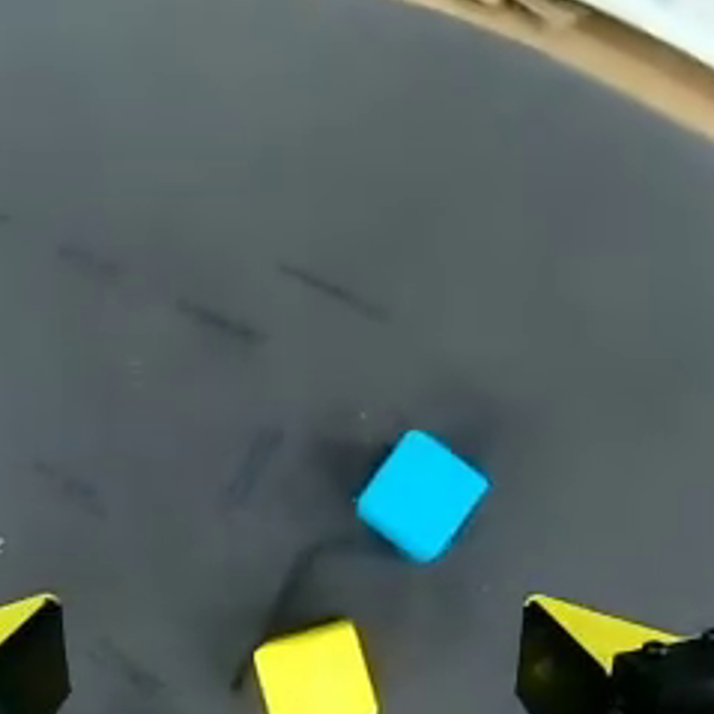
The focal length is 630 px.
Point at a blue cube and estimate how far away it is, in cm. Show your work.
Location: (425, 488)
Opposite edges: (389, 540), (453, 453)
Span in pixels = √((453 - 389)² + (540 - 453)²) = 108 px
Actual span ≈ 3.3 cm
Depth = focal length · actual span / span in pixels = 630 · 3.3 / 108 = 19.2 cm
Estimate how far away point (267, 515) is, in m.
0.217
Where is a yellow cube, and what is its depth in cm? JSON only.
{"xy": [312, 673], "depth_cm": 17.0}
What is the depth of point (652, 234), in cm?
24.8
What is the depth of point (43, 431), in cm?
23.2
